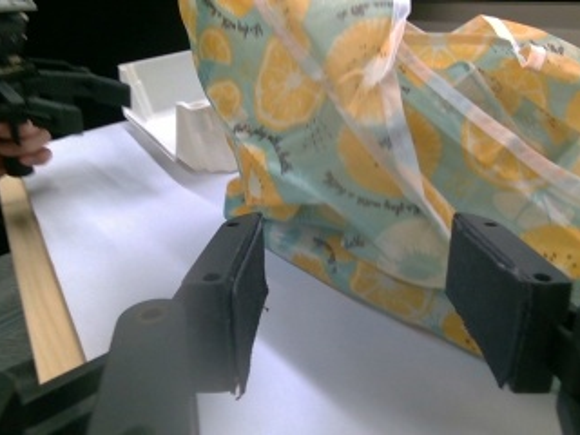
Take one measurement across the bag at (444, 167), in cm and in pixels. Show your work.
True size: about 16.0 cm
Endpoints: (431, 331), (455, 31)
Size in pixels = sqrt((455 - 431)^2 + (331 - 31)^2) = 301 px
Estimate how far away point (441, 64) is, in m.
0.20
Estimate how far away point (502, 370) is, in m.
0.08
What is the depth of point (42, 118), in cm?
31.5
